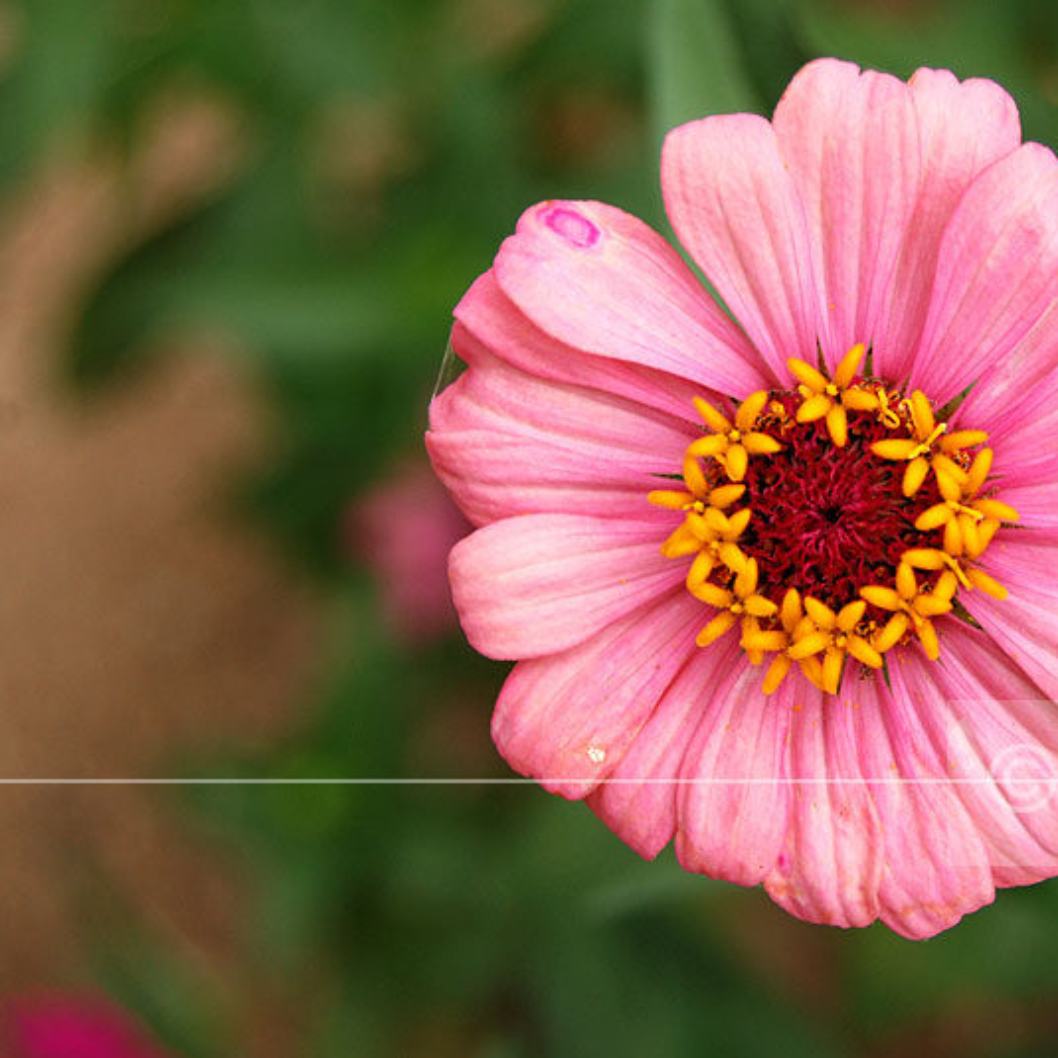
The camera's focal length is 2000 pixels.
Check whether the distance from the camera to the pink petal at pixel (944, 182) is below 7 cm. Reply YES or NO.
NO

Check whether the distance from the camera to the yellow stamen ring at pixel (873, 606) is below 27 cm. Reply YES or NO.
YES

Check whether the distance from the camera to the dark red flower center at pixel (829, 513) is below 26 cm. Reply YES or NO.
YES

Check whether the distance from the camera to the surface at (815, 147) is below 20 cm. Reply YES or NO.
YES

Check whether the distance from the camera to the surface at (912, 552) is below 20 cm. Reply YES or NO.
YES

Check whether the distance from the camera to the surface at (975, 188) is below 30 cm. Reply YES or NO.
YES

